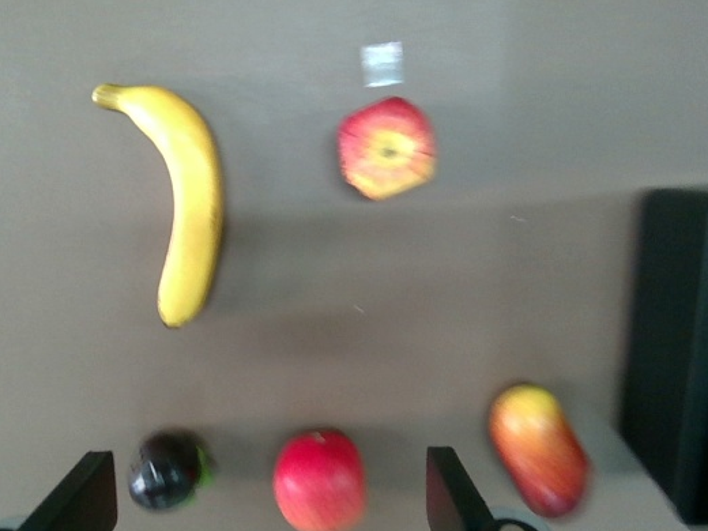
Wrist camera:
left or right from the gripper to the small round red apple near (x=320, y=481) - Right
Euclidean distance to the banana near (x=169, y=120) from fingertips - 28.2 centimeters
wrist frame vert delta from the tool axis to the small round red apple near (x=320, y=481) - 13.0 centimeters down
gripper advance needed to reach the small round red apple near (x=320, y=481) - 23.5 centimeters
